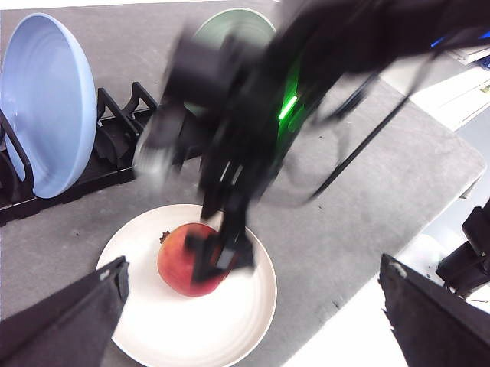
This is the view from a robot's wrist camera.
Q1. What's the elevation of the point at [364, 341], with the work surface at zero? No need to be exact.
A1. 0 inches

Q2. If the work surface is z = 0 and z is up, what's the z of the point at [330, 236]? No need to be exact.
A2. 0 inches

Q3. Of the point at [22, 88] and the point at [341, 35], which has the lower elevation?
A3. the point at [22, 88]

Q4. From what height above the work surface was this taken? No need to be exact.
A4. 16 inches

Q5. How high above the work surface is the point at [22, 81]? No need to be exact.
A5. 3 inches

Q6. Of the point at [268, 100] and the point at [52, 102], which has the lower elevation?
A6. the point at [52, 102]

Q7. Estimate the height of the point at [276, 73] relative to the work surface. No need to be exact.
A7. 11 inches

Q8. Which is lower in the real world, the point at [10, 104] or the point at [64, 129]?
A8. the point at [10, 104]

